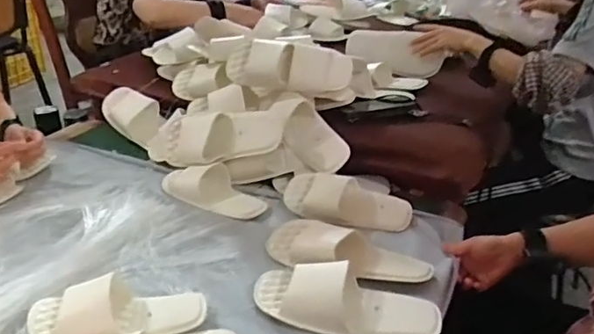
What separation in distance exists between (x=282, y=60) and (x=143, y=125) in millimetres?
342

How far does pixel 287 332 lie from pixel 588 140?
2.666 ft

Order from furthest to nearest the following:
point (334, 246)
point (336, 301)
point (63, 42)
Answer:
1. point (63, 42)
2. point (334, 246)
3. point (336, 301)

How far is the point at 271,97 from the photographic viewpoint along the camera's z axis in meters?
1.11

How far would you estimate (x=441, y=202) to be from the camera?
3.254ft

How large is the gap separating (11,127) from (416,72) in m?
0.85

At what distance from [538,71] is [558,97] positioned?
6.3 centimetres

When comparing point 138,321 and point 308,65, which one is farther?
point 308,65

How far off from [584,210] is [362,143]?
1.852 feet

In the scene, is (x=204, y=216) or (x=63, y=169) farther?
(x=63, y=169)

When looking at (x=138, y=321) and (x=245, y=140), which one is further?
(x=245, y=140)

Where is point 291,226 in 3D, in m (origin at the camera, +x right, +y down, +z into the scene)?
(-0.009, 0.099, 0.917)

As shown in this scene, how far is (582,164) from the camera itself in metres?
1.15

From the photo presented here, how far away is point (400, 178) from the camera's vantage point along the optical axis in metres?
1.04

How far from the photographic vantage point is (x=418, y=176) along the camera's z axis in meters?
1.01

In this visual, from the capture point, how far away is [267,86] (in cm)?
107.0

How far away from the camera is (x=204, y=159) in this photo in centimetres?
102.2

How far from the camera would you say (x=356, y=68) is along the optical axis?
1186 mm

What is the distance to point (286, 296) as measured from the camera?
77.2 cm

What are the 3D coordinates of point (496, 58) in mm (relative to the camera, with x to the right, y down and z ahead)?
(416, -226, 1135)

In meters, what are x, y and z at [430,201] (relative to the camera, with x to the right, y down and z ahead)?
(0.245, 0.064, 1.004)

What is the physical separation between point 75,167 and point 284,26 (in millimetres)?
680

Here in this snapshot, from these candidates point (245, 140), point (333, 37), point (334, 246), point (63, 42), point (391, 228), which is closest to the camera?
point (334, 246)
